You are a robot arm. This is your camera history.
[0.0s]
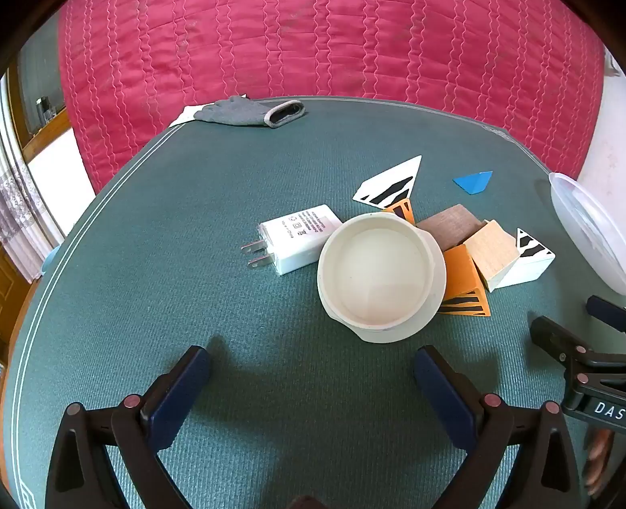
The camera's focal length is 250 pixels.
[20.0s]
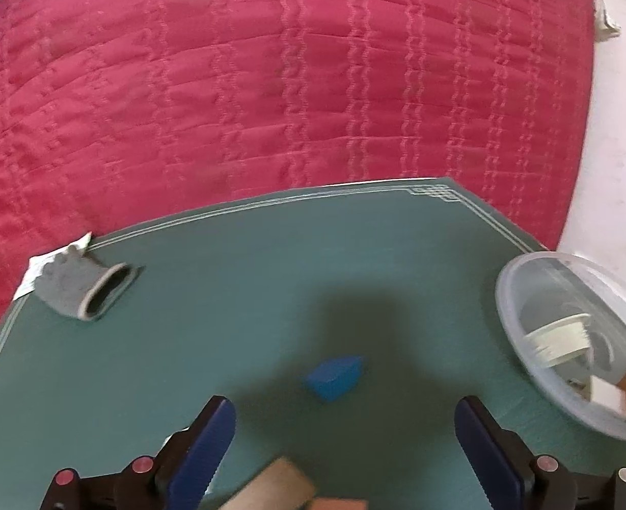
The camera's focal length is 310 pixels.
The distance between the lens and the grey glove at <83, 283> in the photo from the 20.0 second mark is 30 cm.
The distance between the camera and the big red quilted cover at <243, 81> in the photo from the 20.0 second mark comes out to 41 cm.
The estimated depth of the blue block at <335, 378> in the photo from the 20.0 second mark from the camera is 18 cm.
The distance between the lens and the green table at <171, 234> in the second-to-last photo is 17 cm.
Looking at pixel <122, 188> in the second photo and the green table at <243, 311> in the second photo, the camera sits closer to the green table at <243, 311> in the second photo.
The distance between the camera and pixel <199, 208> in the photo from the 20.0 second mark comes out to 47 cm.
